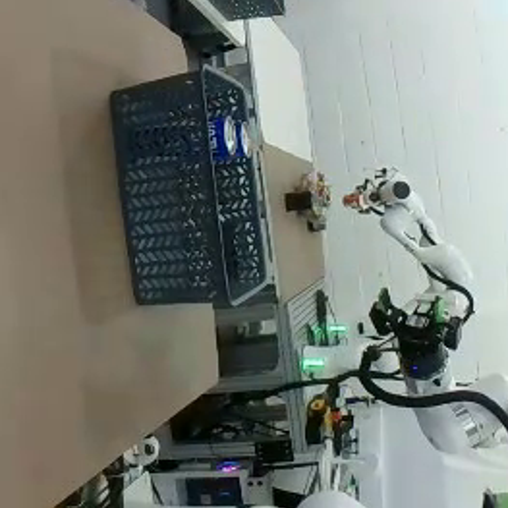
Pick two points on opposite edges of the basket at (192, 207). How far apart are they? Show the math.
True size ≈ 28.2 cm
Edge pixels: (174, 76), (204, 302)
Size in pixels = √((204 − 174)² + (302 − 76)²) = 228 px
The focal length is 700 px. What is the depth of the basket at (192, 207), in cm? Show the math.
Depth = focal length × true size ÷ size in pixels = 700 × 28.2 ÷ 228 = 86.6 cm
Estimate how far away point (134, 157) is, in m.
0.84
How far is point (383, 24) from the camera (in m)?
4.03
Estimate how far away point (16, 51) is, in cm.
61.6
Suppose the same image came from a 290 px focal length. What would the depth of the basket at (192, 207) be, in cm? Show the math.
Depth = focal length × true size ÷ size in pixels = 290 × 28.2 ÷ 228 = 35.9 cm
